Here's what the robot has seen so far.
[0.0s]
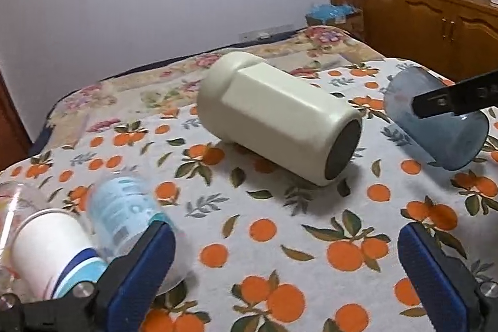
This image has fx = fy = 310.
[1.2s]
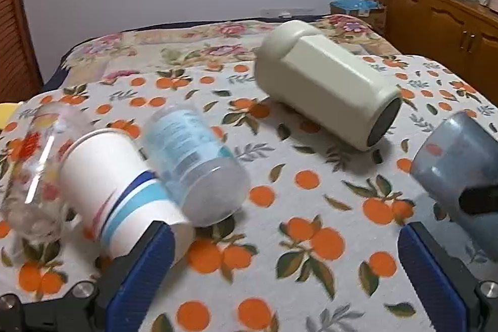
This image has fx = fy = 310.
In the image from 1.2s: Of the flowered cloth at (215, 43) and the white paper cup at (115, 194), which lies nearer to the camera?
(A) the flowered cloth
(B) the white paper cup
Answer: (B) the white paper cup
